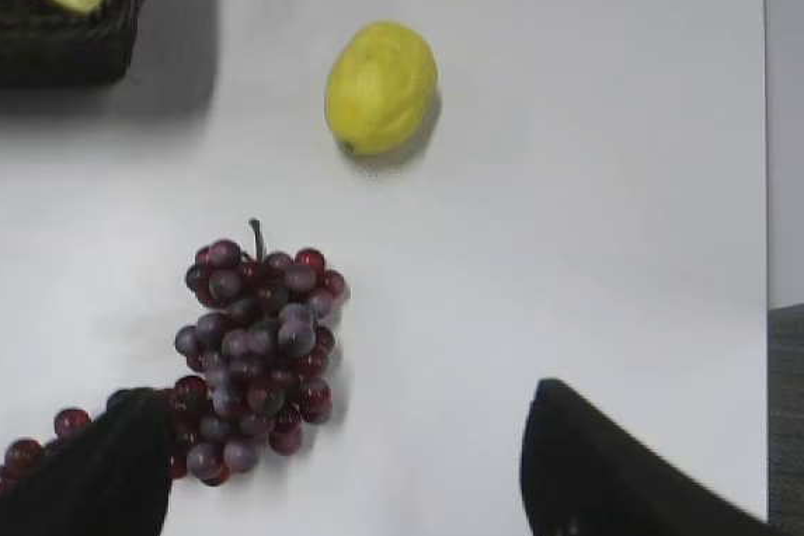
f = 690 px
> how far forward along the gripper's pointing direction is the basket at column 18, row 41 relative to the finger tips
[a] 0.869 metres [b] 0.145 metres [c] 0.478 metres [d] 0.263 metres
[d]
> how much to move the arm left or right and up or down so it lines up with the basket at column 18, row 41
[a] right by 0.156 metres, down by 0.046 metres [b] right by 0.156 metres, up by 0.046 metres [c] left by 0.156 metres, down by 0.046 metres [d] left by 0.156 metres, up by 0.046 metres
[d]
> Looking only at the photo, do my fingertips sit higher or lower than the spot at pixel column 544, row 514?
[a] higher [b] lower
[a]
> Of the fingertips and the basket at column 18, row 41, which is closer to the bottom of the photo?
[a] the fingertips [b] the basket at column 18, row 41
[a]
